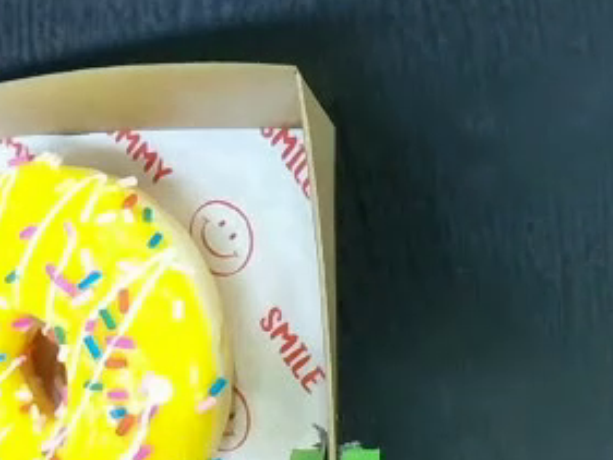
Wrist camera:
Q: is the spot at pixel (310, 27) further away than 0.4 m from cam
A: No.
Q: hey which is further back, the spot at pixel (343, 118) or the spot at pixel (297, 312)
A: The spot at pixel (343, 118).
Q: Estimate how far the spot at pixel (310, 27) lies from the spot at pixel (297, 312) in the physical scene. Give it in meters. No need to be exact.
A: 0.08 m.
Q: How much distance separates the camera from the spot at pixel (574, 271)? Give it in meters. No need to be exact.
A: 0.21 m.
